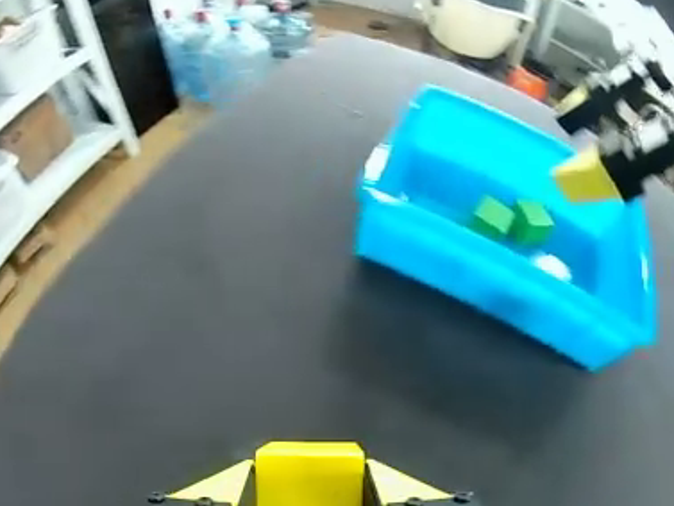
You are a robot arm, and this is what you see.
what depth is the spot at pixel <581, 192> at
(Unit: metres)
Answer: 0.157
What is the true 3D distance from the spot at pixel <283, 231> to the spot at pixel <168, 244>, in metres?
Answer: 0.095
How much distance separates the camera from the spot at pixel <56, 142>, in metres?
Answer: 1.159
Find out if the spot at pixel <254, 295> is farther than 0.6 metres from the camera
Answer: no
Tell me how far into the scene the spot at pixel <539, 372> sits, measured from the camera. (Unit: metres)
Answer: 0.244
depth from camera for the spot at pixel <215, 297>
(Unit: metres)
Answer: 0.262
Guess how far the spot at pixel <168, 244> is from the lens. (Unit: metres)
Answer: 0.288
